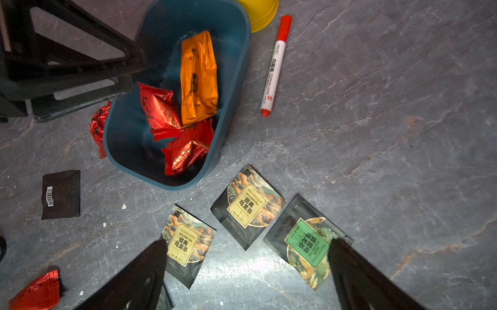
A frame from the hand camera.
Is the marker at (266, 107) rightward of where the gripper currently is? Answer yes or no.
yes
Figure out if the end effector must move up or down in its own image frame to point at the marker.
up
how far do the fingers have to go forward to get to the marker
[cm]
19 cm
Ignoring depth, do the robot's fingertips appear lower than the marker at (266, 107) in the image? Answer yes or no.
yes
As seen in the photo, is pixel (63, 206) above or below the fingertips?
above
